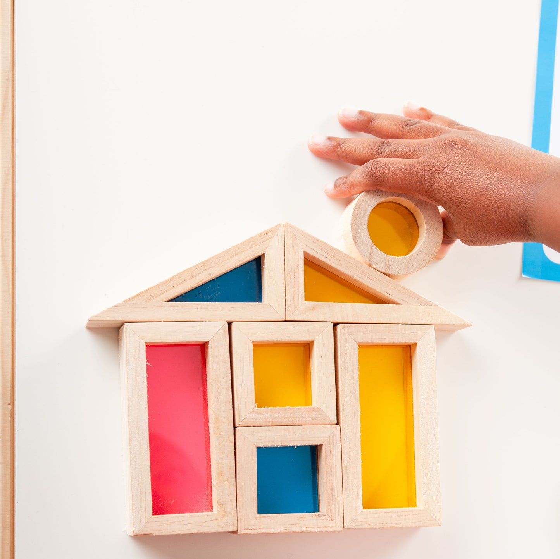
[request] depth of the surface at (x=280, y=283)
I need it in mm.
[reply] 596 mm.
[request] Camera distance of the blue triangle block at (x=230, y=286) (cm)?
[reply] 59.7 cm.
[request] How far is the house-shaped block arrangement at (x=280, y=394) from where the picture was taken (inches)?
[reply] 23.8 in.
